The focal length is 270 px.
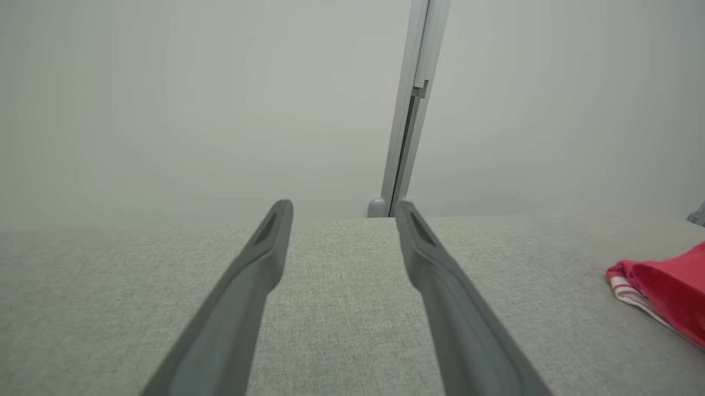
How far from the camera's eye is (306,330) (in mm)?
171

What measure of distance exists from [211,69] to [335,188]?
1.044 feet

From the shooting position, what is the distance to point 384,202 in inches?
24.38

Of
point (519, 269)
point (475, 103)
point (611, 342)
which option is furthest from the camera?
point (475, 103)

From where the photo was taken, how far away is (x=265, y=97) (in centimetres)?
48.3

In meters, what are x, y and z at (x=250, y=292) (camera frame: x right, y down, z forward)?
(-0.027, 0.027, 0.070)

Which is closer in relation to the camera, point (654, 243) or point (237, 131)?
point (654, 243)

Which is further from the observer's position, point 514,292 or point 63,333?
point 514,292

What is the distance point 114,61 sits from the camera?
41.4cm

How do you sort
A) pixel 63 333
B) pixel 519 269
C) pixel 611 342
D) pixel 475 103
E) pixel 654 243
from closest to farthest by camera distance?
1. pixel 63 333
2. pixel 611 342
3. pixel 519 269
4. pixel 654 243
5. pixel 475 103

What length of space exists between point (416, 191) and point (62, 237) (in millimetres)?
581

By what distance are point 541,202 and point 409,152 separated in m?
0.42

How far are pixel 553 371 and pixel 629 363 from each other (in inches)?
2.31

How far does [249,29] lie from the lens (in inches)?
16.98

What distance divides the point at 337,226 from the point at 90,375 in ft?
0.71

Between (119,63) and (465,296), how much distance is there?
0.58m

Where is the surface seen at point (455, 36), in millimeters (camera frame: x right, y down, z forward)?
(190, -288, 494)

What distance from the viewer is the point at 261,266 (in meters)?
0.08

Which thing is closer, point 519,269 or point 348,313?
point 348,313

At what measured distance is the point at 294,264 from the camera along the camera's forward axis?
23.0 centimetres

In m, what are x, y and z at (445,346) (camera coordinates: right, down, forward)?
(0.021, 0.036, 0.061)

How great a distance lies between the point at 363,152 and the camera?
1.853ft

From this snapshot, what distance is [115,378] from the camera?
0.438ft
